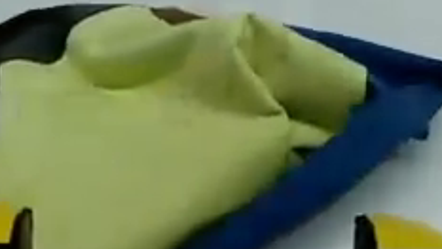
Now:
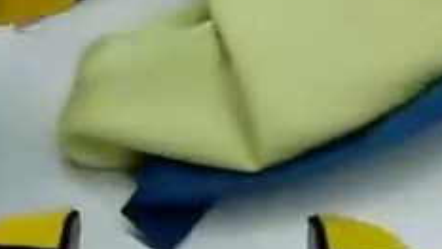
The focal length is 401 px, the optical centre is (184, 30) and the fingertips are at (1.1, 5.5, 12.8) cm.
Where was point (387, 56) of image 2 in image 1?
[161, 200]
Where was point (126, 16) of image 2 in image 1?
out of view
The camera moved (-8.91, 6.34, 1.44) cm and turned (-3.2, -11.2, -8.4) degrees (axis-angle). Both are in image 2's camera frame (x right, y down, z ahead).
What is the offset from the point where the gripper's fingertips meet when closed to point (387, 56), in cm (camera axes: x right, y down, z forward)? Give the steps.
In image 1: (161, 200)
Lens distortion: too large to triangulate
Depth by eye ~ 17.2 cm
Right of the camera ~ 9.6 cm
Down from the camera ~ 1.2 cm
From the fingertips = (right, down, depth) - fingertips = (9.6, 1.2, 17.2) - (1.1, 5.5, 12.8) = (8.5, -4.3, 4.4) cm
Between the fingers? no
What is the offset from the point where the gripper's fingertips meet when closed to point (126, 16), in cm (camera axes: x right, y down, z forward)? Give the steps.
In image 1: out of view, so can't triangulate
Depth by eye ~ 30.4 cm
Right of the camera = (x - centre x) * depth / focal length = (126 - 184) * 30.4 / 401 = -4.4 cm
Down from the camera = (y - centre y) * depth / focal length = (16 - 30) * 30.4 / 401 = -1.1 cm
From the fingertips = (right, down, depth) - fingertips = (-4.4, -1.1, 30.4) - (1.1, 5.5, 12.8) = (-5.5, -6.6, 17.6) cm
Between the fingers? no
